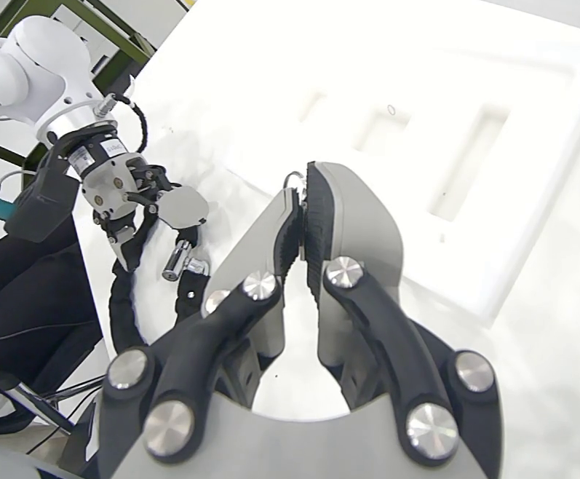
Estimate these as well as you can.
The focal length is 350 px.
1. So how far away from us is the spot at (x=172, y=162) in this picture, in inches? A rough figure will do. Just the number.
21
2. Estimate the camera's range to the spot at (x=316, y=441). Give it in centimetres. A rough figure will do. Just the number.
6
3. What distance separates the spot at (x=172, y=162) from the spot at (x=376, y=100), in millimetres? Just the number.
336
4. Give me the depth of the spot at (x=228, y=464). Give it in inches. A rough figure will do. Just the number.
2
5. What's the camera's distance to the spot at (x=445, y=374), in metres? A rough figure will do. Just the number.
0.07
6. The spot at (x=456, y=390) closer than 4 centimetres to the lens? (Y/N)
N.
